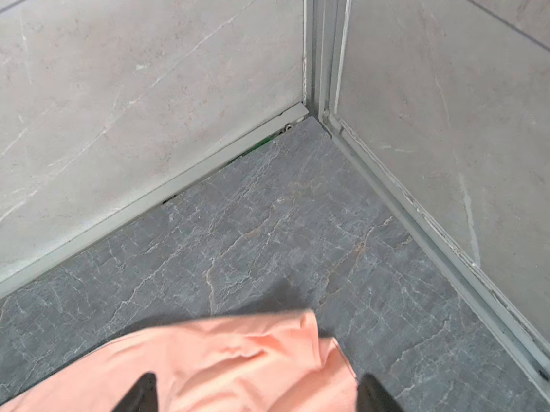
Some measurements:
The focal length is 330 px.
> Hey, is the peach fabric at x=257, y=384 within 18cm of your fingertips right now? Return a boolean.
False
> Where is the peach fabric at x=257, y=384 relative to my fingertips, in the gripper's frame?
Right: 0.3cm, then down: 19.5cm, then forward: 14.1cm
